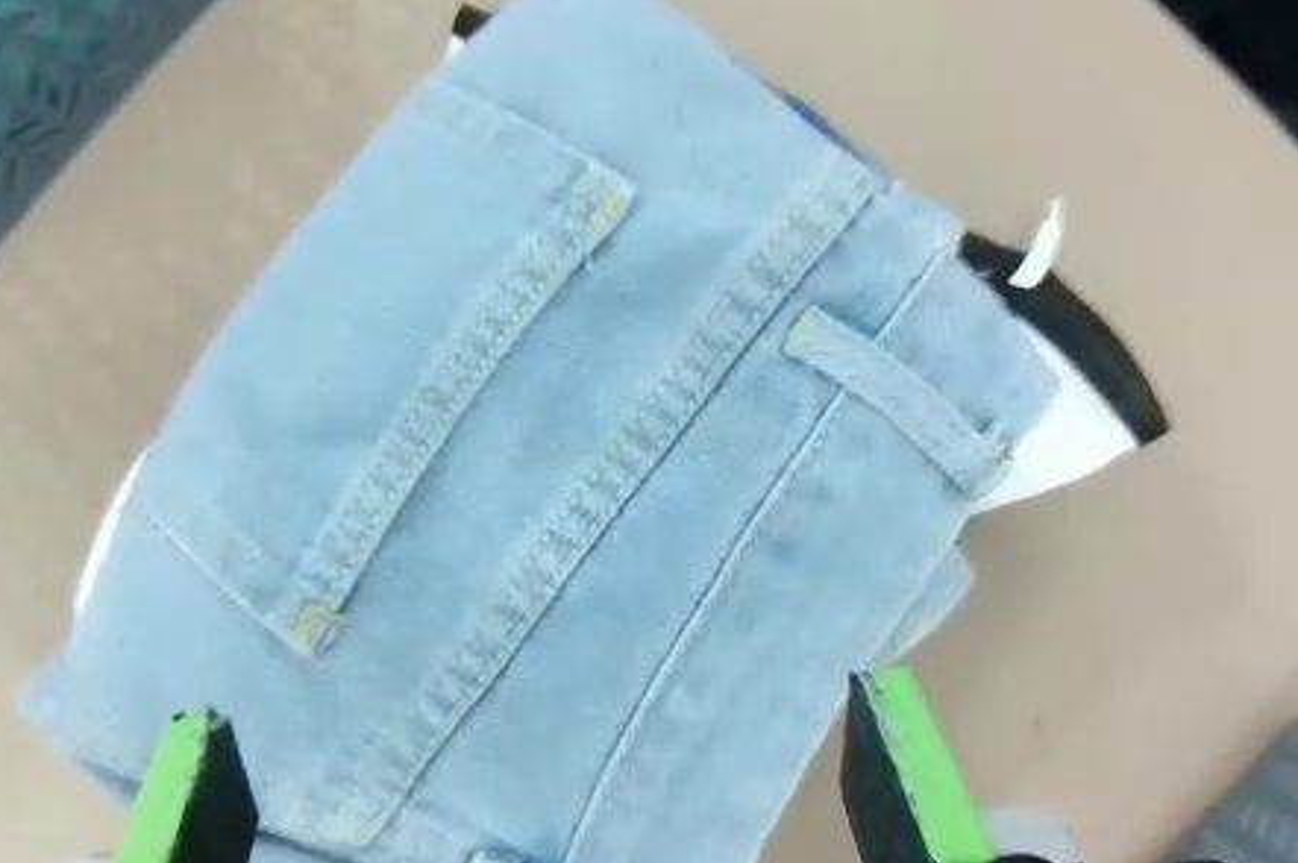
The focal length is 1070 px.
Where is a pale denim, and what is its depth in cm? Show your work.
Location: (594, 479)
Edge pixels: (234, 311), (790, 795)
Apparent size = √((790 - 234)² + (795 - 311)²) = 737 px
Actual size ≈ 17.6 cm
Depth = focal length × actual size / apparent size = 1070 × 17.6 / 737 = 25.6 cm
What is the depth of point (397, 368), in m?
0.24
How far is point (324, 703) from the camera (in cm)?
23.5
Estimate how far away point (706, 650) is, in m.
0.24
